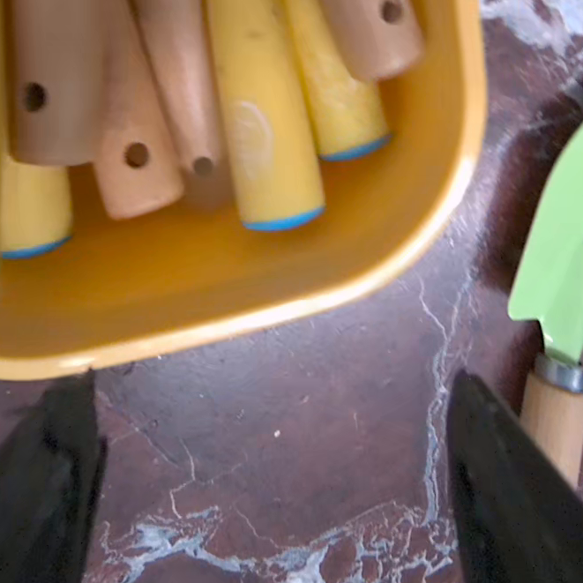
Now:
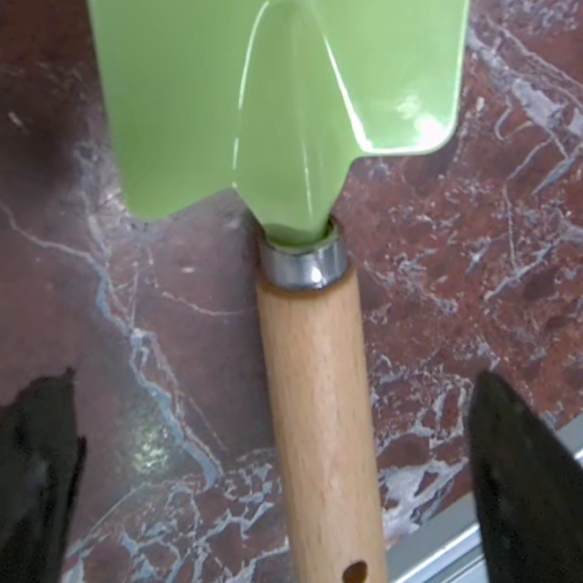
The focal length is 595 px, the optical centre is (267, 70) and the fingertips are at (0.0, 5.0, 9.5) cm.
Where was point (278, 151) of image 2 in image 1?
[574, 308]
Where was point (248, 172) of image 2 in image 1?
[549, 315]
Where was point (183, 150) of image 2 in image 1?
[535, 288]
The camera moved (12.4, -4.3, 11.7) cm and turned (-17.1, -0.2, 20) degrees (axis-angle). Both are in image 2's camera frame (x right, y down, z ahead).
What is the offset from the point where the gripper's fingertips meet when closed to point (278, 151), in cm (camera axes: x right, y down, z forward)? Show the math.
Match in image 1: (574, 308)
Lens distortion: small
Corrected for the turn = (574, 308) rotated by (17.1, 0.2, -20) degrees = (593, 11)
Shift in x = 593 - 278 = 315 px
Pixels from centre = 593 - 267 = 326 px
Depth = (focal length * move right - pixels from centre * move ahead) / shift = (595 * 12.4 - 326 * 11.7) / 315 = (7378 - 3814.2) / 315 = 3563.8 / 315 = 11.3 cm
Right of the camera = (x - centre x) * depth / focal length = (278 - 267) * 11.3 / 595 = 0.2 cm
Down from the camera = (y - centre y) * depth / focal length = (151 - 70) * 11.3 / 595 = 1.5 cm
Offset = (right, down, depth) - fingertips = (0.2, 1.5, 11.3) - (0.0, 5.0, 9.5) = (0.2, -3.5, 1.8) cm
Between the fingers? no
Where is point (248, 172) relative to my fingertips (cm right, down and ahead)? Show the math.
Match in image 1: (549, 315)
Lens distortion: small
Corrected for the turn = (549, 315) rotated by (17.1, 0.2, -20) degrees = (571, 25)
Shift in x = 571 - 248 = 323 px
Pixels from centre = 571 - 267 = 304 px
Depth = (focal length * move right - pixels from centre * move ahead) / shift = (595 * 12.4 - 304 * 11.7) / 323 = (7378 - 3556.8) / 323 = 3821.2 / 323 = 11.8 cm
Right of the camera = (x - centre x) * depth / focal length = (248 - 267) * 11.8 / 595 = -0.4 cm
Down from the camera = (y - centre y) * depth / focal length = (172 - 70) * 11.8 / 595 = 2.0 cm
Offset = (right, down, depth) - fingertips = (-0.4, 2.0, 11.8) - (0.0, 5.0, 9.5) = (-0.4, -3.0, 2.3) cm
Between the fingers? no
